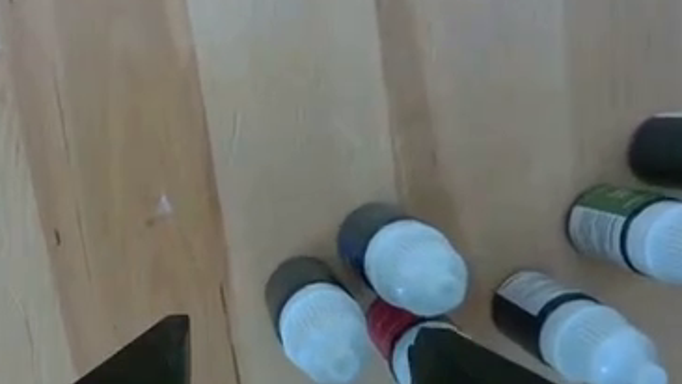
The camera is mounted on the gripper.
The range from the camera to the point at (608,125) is 16.3 cm.
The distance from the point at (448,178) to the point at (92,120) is 8.7 cm.
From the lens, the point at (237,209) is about 14.4 cm away.
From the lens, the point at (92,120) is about 13.4 cm away.
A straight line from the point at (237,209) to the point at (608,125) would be 9.5 cm long.
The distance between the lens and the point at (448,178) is 15.6 cm.
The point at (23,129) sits 13.1 cm from the camera.
